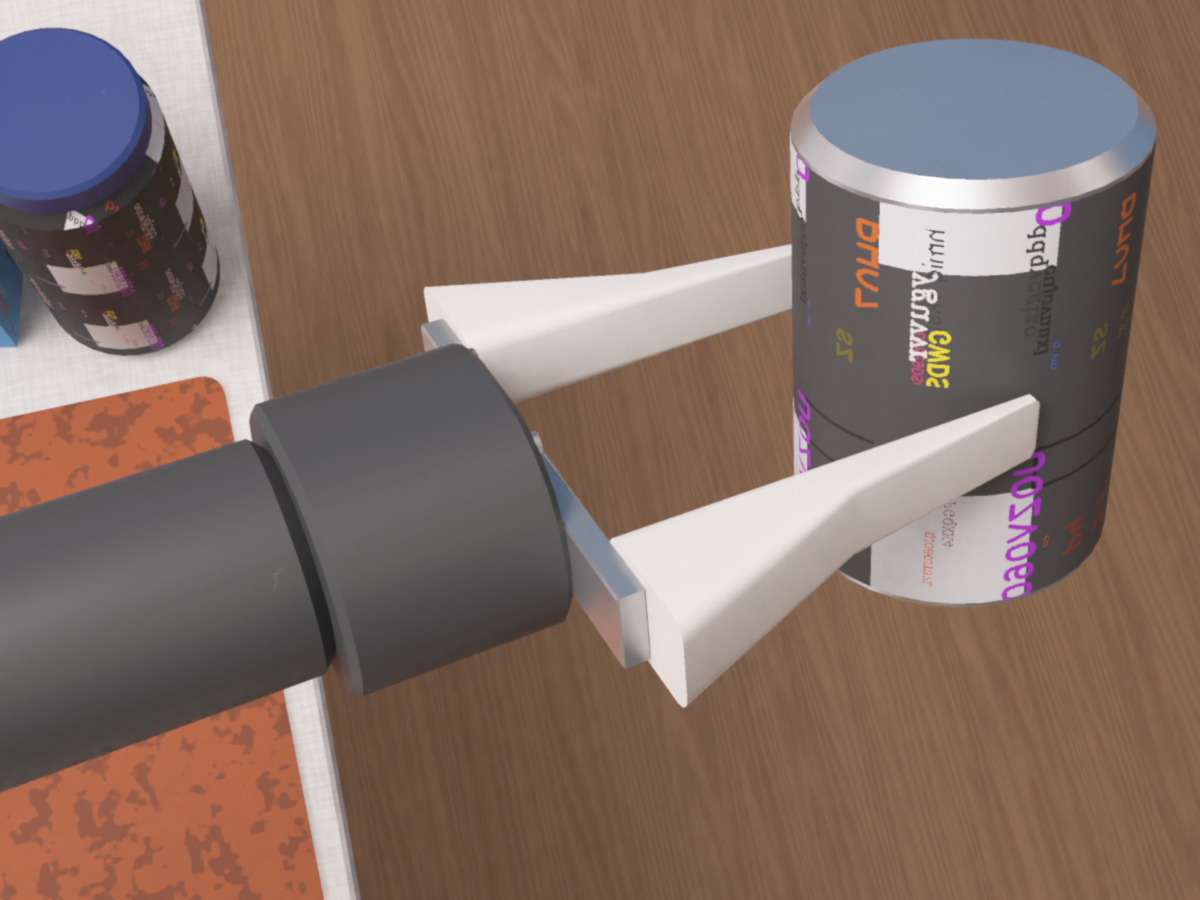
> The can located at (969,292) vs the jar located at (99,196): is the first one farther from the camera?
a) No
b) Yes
a)
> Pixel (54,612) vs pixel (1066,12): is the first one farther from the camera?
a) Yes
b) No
b)
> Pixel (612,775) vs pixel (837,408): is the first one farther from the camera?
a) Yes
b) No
a)
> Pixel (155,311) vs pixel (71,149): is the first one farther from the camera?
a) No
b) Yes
b)
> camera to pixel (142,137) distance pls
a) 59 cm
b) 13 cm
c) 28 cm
a)
